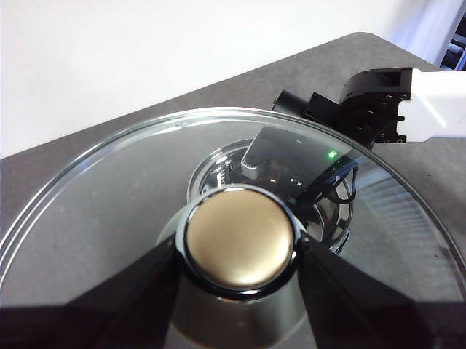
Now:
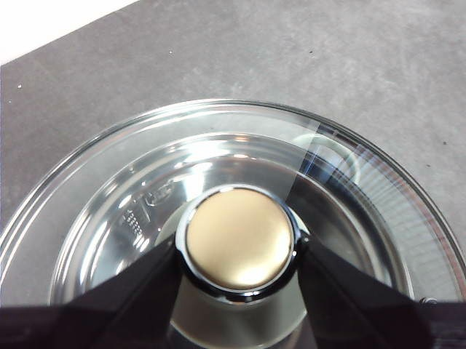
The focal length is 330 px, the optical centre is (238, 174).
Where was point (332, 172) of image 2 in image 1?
[318, 146]
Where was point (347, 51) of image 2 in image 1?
hidden
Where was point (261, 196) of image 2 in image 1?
moved
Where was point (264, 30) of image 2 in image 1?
hidden
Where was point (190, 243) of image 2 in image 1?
moved
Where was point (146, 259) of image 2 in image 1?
on the gripper
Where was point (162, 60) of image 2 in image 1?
hidden
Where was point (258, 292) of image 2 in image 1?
moved
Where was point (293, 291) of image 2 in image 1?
moved
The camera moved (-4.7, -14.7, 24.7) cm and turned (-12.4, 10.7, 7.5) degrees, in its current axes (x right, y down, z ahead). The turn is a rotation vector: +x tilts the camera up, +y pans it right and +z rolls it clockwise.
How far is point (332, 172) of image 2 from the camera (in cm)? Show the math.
Match in image 1: (318, 146)
Lens distortion: small
Corrected for the turn = (318, 146) rotated by (12.4, -10.7, -7.5) degrees = (248, 67)
Parallax in y = 67 - 172 = -105 px
Pixels from centre = 67 - 174 = -107 px
Depth = (focal length * move down - pixels from centre * move ahead) / parallax = (330 * (-14.7) - (-107) * 24.7) / (-105) = (-4851 - (-2642.9)) / (-105) = -2208.1 / (-105) = 21.0 cm
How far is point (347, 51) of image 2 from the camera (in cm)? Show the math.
Match in image 1: hidden, so can't triangulate
Depth ~ 56.1 cm
